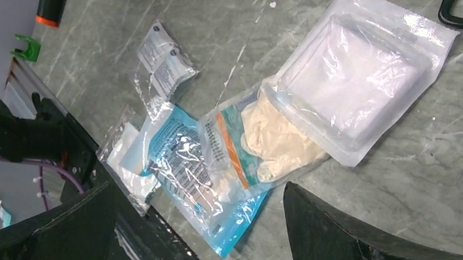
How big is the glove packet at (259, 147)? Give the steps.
Actual span: about 9.5 cm
Opposite edges: (234, 96), (278, 184)
Span in pixels = sqrt((278 - 234)^2 + (184 - 96)^2) = 98 px
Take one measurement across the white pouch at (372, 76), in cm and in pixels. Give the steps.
Actual span: about 9.6 cm
Opposite edges: (313, 27), (409, 107)
Span in pixels = sqrt((409 - 313)^2 + (107 - 27)^2) = 125 px
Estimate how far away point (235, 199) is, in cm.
29.5
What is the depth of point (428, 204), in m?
0.21
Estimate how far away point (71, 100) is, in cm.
51.9
